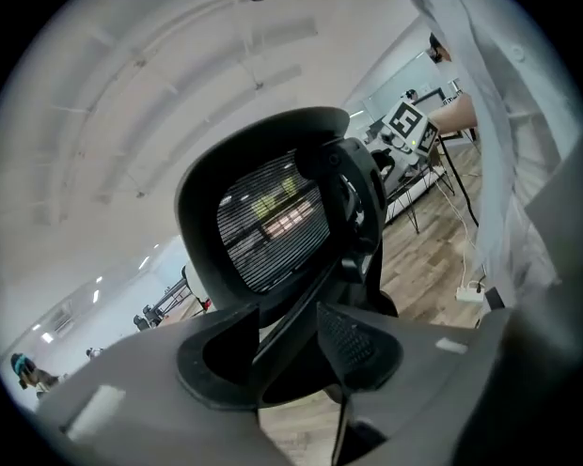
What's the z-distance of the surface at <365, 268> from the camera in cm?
About 15.4 cm.

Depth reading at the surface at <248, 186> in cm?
About 13.0 cm.

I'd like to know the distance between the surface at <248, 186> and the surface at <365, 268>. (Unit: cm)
About 15.7 cm.

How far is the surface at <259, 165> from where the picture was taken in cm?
About 12.4 cm.

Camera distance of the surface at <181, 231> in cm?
About 11.0 cm.

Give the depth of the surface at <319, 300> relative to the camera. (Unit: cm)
About 13.1 cm.

